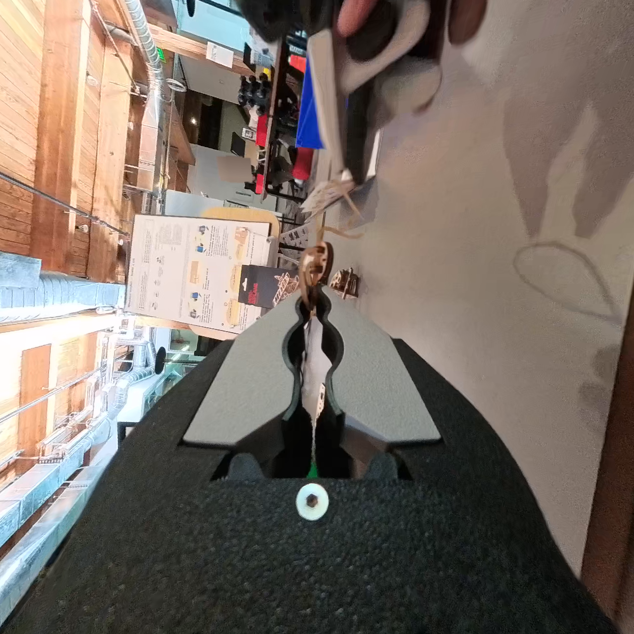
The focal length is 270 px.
Distance from camera to the spot at pixel (584, 73): does it exceed 10 in?
A) Yes
B) No
B)
Could you estimate how far the spot at pixel (612, 15) is from the camera?
A) 12 in
B) 6 in
C) 24 in
B)
How far is the spot at pixel (295, 236) from where the picture was taken?
A) 24 in
B) 211 in
C) 102 in
D) 49 in
C)
I'd like the distance from the camera to the spot at pixel (462, 310).
A) 8 in
B) 18 in
C) 12 in
D) 27 in
A)
